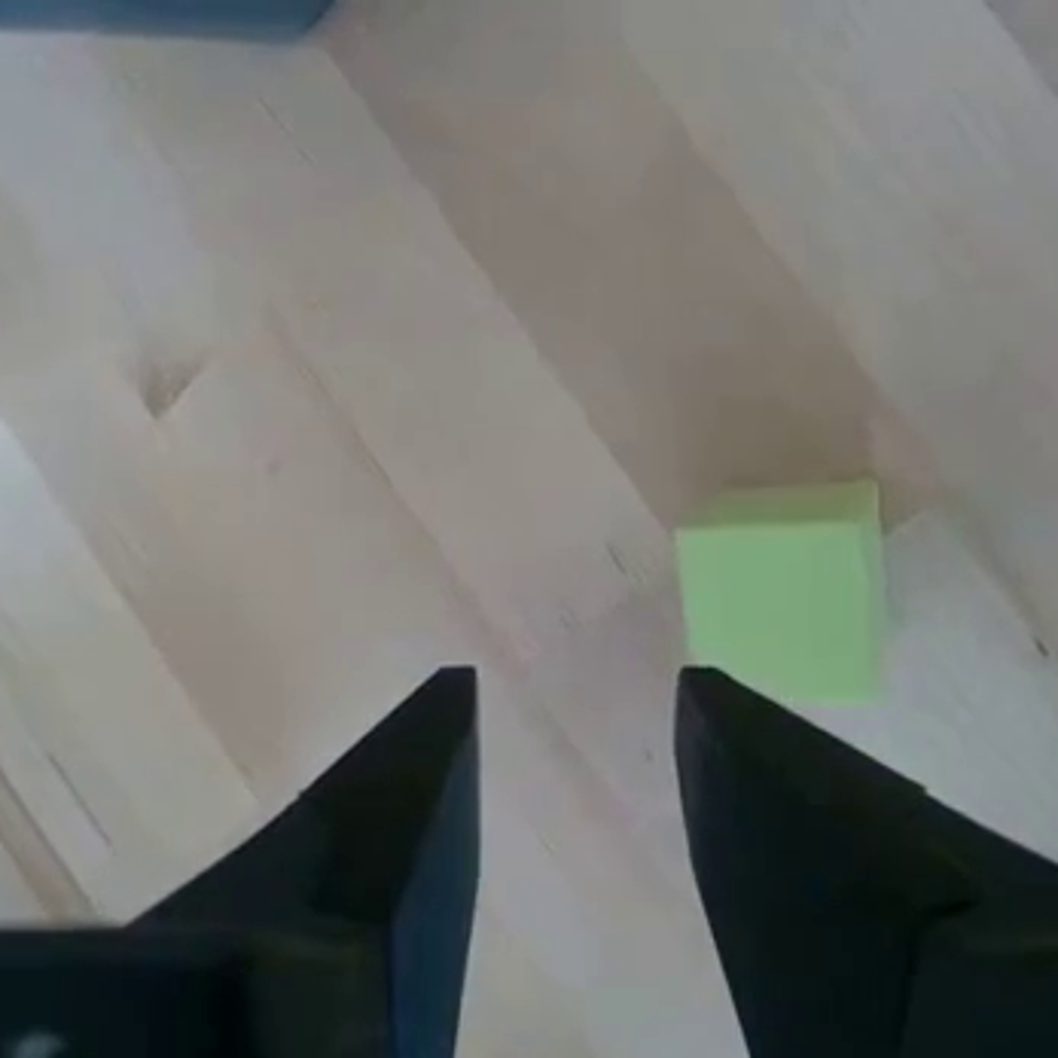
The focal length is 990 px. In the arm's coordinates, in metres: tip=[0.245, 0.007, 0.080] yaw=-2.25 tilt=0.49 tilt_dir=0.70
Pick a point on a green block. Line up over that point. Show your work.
Green block: pixel (785, 596)
Where the gripper would land: (741, 562)
Error right in the image ≈ 0.008 m
Error up in the image ≈ -0.005 m
Image right, in the arm's axes = (cos(yaw), sin(yaw)) = (cos(-2.25), sin(-2.25)) = (-0.628, -0.778)
Image up, in the arm's axes = (-sin(yaw), cos(yaw)) = (0.778, -0.628)
Move = error right × image right + error up × image up = 0.008 × (-0.628, -0.778) + (-0.005) × (0.778, -0.628) = (-0.009, -0.003) m
Goal = tip + move = (0.245, 0.007) + (-0.009, -0.003) = (0.236, 0.004) m
Length of the move = √((-0.009)² + (-0.003)²) = 0.009 m
Lined up already (within 0.02 m)? 0.009 < 0.02, so yes
